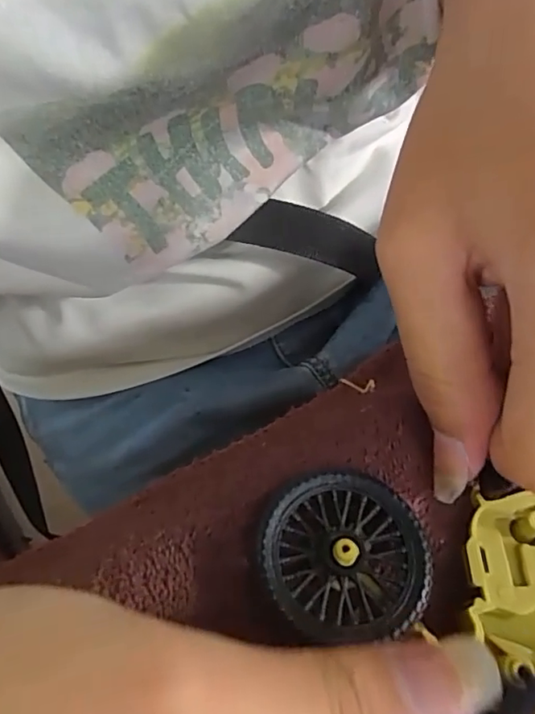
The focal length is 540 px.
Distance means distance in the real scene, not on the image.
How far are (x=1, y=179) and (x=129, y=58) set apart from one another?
60 millimetres

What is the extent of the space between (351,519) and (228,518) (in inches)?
1.20

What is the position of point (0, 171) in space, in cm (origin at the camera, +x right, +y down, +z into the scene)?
(-9.3, -6.4, 18.3)

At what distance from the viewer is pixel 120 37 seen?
16.5 centimetres

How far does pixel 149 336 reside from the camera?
0.935 ft

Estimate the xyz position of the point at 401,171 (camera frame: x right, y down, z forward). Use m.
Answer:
(0.031, -0.043, 0.123)

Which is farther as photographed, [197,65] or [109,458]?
[109,458]

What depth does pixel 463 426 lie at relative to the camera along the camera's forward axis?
12.2cm

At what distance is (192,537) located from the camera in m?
0.131

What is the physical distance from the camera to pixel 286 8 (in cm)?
17.9

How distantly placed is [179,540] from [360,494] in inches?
1.78

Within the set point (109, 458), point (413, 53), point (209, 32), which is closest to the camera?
point (209, 32)

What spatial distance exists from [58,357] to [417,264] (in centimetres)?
22.4

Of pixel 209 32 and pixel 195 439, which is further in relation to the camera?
pixel 195 439

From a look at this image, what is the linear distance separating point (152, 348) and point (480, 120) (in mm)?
220

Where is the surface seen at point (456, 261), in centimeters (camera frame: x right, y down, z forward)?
(3.9, -2.0, 11.1)

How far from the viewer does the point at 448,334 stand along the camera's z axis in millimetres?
117

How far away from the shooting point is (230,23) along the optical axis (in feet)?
0.570

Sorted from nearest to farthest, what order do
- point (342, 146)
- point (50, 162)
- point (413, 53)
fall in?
point (50, 162) → point (413, 53) → point (342, 146)

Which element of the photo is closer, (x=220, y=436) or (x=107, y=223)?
(x=107, y=223)

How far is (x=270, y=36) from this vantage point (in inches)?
7.48

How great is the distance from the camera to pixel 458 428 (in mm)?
123
